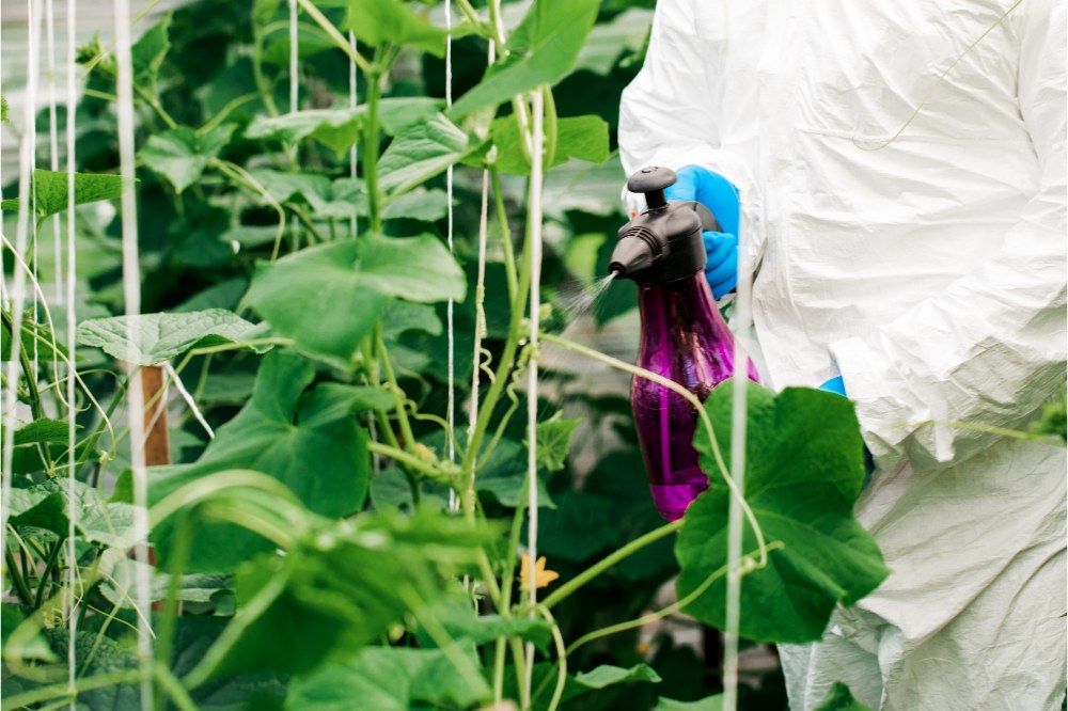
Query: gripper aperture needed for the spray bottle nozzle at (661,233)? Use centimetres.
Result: 9
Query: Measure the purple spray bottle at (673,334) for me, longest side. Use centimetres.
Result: 27
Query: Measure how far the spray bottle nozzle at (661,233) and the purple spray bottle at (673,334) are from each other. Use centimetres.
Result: 10
